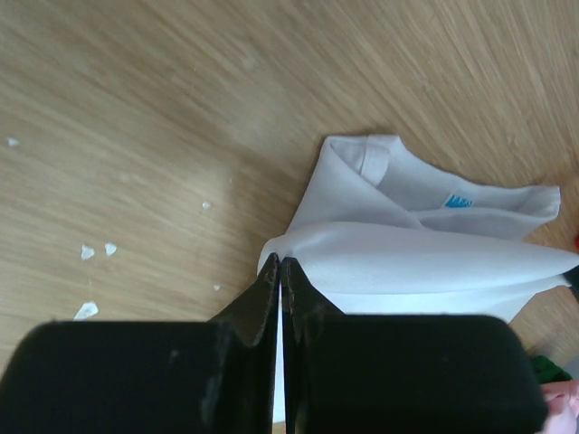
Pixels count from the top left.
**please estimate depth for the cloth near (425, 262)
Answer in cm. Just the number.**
19.1

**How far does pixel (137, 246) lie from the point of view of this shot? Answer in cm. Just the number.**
18.0

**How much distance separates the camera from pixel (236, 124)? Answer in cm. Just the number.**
16.2

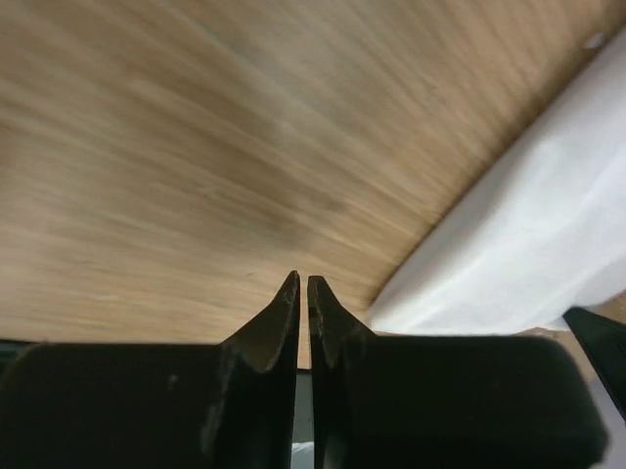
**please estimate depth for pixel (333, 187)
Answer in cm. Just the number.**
14.0

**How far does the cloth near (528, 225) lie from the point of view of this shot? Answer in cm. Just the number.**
18.2

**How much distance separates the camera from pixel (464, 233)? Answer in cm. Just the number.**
18.0

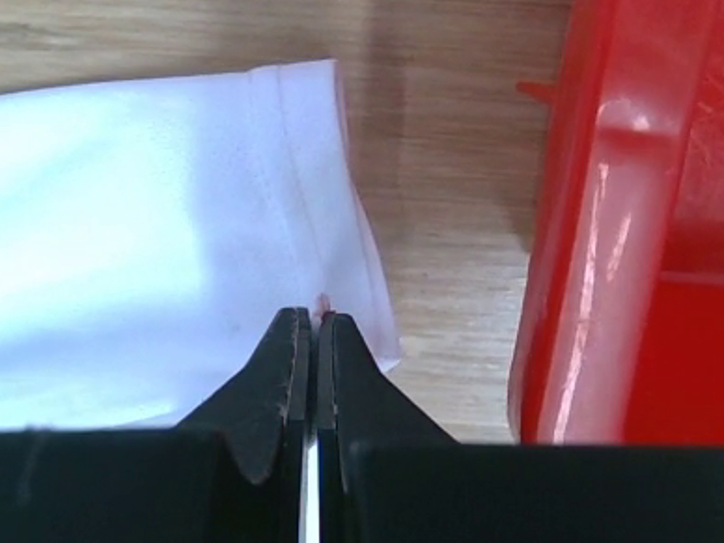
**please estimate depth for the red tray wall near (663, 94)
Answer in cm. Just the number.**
8.5

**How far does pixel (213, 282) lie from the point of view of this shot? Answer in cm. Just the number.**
17.2

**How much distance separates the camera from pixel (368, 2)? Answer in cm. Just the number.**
15.4

